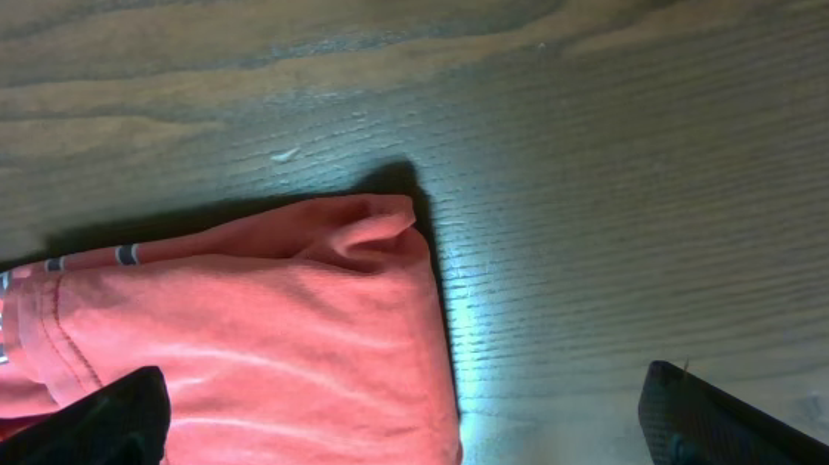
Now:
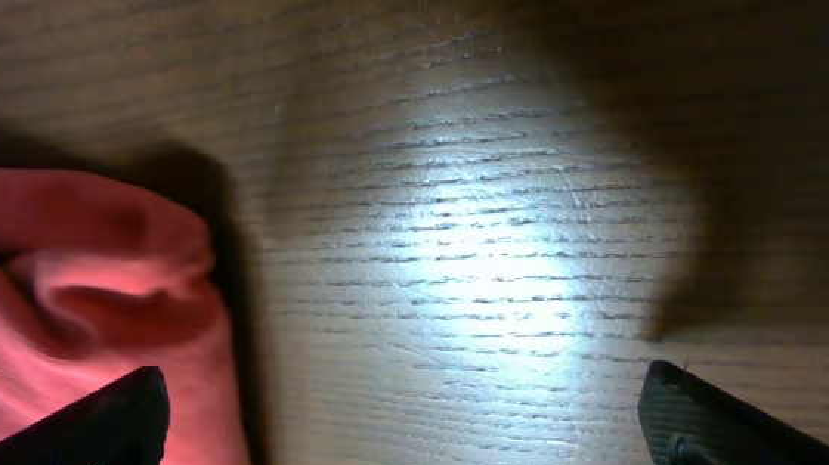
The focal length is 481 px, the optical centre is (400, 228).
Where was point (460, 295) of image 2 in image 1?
hidden
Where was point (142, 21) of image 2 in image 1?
[190, 173]
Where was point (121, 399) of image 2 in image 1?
on the gripper
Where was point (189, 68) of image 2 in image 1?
[214, 193]
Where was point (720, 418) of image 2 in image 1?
on the gripper
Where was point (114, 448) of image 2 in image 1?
on the gripper
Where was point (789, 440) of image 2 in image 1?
on the gripper
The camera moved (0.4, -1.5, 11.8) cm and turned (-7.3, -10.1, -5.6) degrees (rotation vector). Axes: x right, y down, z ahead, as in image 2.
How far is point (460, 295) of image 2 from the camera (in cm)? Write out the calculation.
Match in image 1: hidden, so can't triangulate
Depth by eye ≈ 11.1 cm
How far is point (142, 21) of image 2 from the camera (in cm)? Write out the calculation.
Match in image 1: (190, 173)
Lens distortion: small
Without the rotation = (190, 173) rotated by (7.3, 10.1, 5.6) degrees = (290, 99)
Disparity in x = 290 - 142 = 148 px
Pixels from centre = 290 - 400 = -110 px
Depth = (focal length * move right - pixels from centre * move ahead) / disparity = (481 * 0.4 - (-110) * 11.8) / 148 = (192.4 - (-1298)) / 148 = 1490.4 / 148 = 10.1 cm
